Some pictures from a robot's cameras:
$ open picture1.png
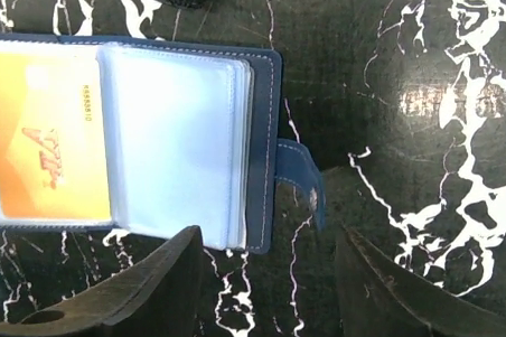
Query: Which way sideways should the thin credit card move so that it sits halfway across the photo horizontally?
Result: Right.
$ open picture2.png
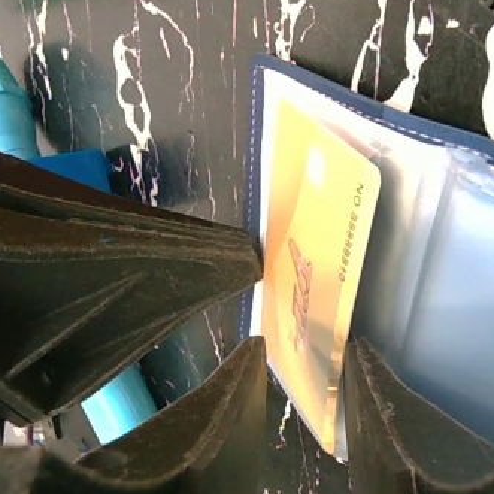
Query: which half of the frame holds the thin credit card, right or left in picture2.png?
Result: Right.
